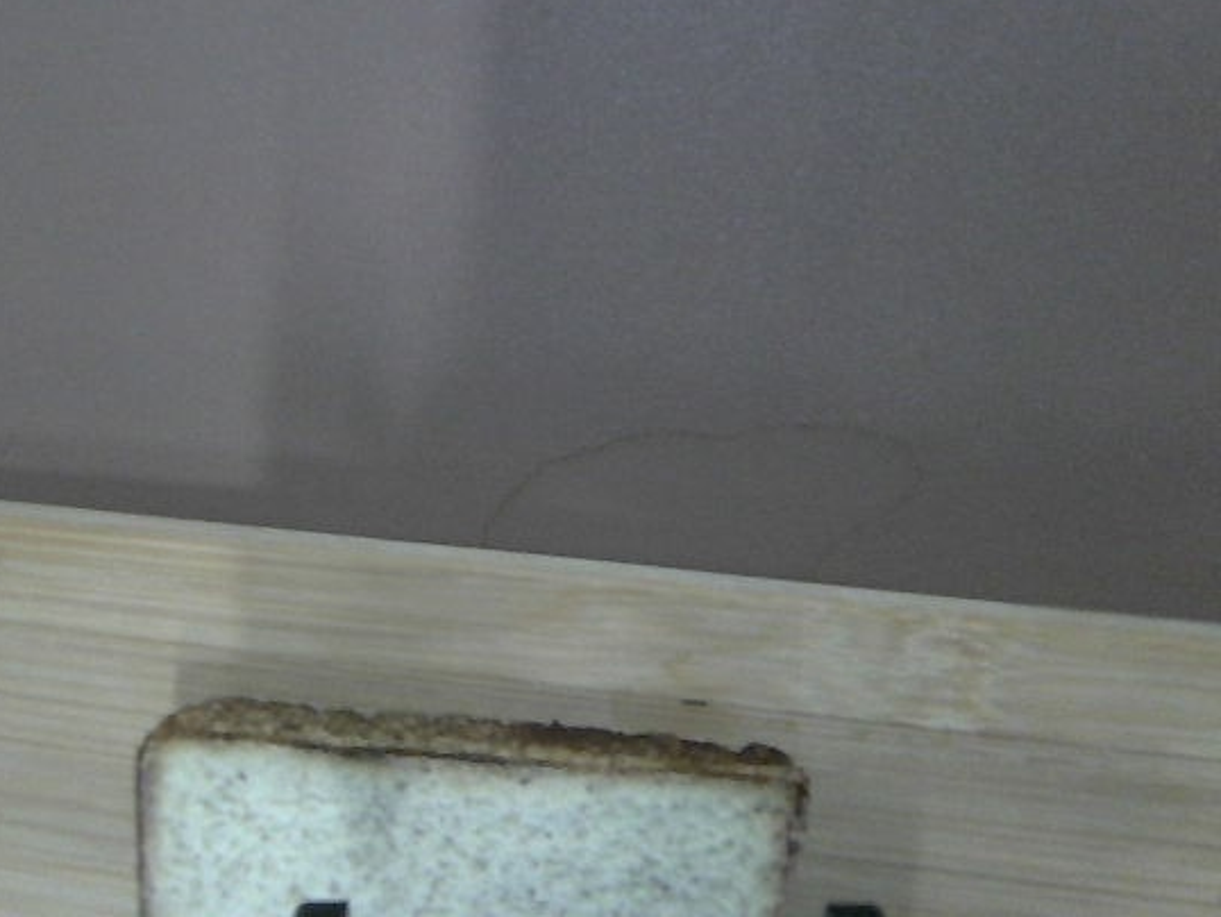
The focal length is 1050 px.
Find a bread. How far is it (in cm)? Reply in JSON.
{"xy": [280, 809], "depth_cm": 17.6}
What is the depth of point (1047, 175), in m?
0.182
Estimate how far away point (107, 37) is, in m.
0.212
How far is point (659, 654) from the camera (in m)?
0.178
